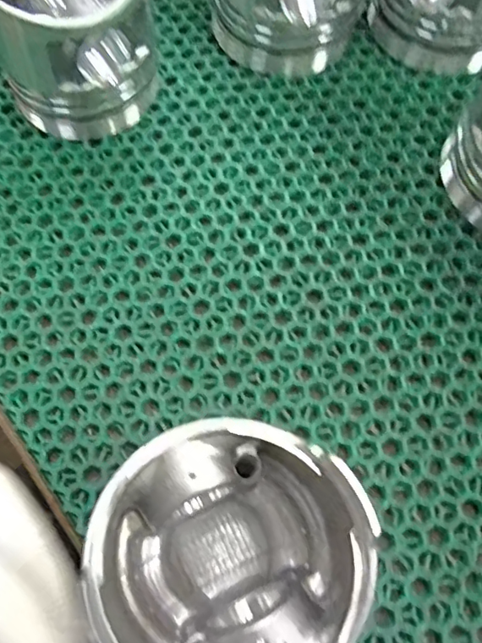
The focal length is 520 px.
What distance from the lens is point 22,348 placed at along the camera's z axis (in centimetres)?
26.1

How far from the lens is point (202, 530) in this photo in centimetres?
22.3

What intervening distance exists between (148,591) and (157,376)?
0.337 ft

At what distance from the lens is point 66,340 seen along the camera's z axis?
0.869ft

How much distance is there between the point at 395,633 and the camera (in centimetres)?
22.7

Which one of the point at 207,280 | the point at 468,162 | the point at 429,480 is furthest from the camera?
the point at 468,162

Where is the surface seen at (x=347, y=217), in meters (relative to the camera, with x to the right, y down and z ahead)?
(0.057, -0.057, 0.304)

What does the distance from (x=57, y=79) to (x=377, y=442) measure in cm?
24.5

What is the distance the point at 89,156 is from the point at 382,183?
6.74 inches

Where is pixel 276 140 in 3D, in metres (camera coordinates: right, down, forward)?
(0.019, -0.106, 0.322)

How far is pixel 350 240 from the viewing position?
0.299m

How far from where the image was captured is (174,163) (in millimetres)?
311

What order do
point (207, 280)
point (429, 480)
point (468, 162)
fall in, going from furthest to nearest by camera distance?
point (468, 162) > point (207, 280) > point (429, 480)

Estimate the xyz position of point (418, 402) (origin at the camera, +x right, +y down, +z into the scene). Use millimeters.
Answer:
(85, 40, 265)

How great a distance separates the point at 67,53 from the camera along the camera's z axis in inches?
10.24

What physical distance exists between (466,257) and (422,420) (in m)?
0.094

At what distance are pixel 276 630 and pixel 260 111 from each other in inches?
11.05

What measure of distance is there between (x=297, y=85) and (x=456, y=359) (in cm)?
19.2

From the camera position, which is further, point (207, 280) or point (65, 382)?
point (207, 280)

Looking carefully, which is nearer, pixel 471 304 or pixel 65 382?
pixel 65 382

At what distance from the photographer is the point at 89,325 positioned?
0.883 ft

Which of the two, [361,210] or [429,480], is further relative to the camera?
[361,210]

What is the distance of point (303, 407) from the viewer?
26.1cm
